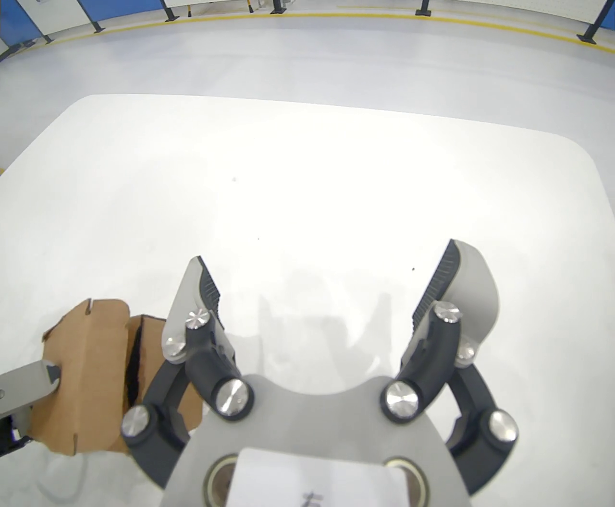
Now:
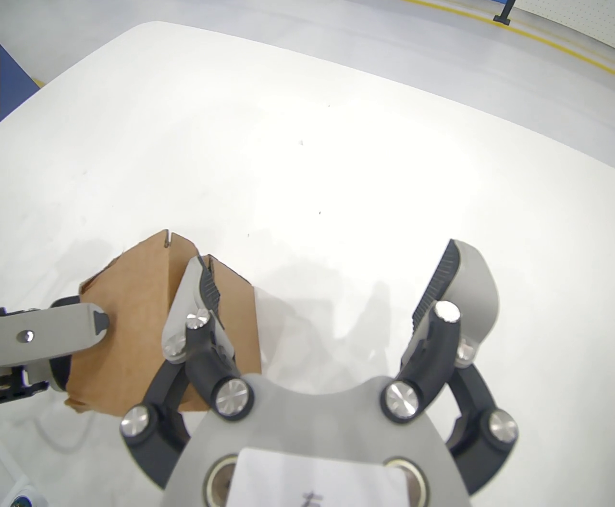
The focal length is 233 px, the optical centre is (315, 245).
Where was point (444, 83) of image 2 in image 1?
[383, 83]
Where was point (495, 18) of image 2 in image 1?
[416, 13]
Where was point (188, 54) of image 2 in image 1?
[125, 120]
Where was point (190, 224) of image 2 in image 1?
[145, 274]
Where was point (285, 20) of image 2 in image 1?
[225, 59]
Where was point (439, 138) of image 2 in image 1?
[354, 145]
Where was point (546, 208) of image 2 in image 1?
[457, 183]
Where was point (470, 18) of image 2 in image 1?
[394, 19]
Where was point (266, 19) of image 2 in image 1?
[207, 62]
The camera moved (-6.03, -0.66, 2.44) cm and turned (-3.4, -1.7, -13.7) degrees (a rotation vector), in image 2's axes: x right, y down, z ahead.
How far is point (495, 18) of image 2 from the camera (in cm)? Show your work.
Match in image 1: (416, 13)
Lens distortion: too large to triangulate
Depth ≈ 182.5 cm
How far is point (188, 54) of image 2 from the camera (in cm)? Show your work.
Match in image 1: (125, 120)
Lens distortion: too large to triangulate
Depth ≈ 39.3 cm
